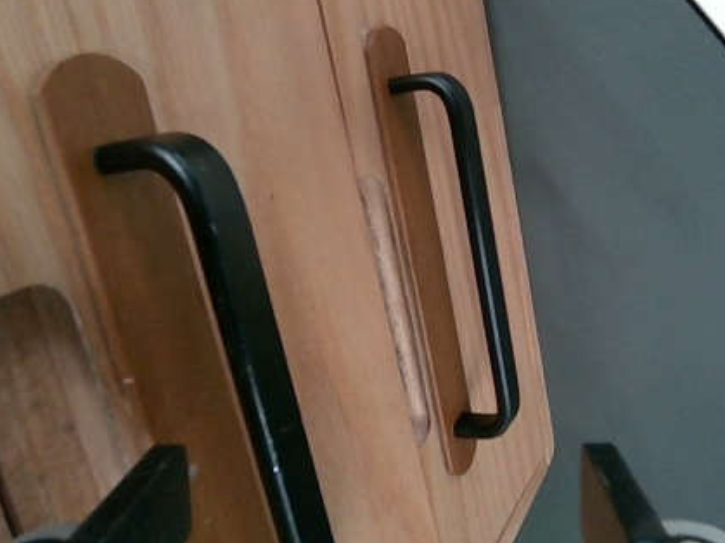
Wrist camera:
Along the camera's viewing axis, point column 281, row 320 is 21.7 centimeters out.
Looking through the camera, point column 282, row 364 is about 16.0 centimeters away.
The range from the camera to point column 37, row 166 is 15.2 centimeters.
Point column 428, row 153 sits 30.6 centimeters from the camera.
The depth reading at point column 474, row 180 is 28.9 centimeters.
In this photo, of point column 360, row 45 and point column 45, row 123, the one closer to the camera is point column 45, row 123.
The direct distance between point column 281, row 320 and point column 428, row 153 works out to 12.7 centimeters.
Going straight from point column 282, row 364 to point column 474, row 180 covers 15.9 centimeters.
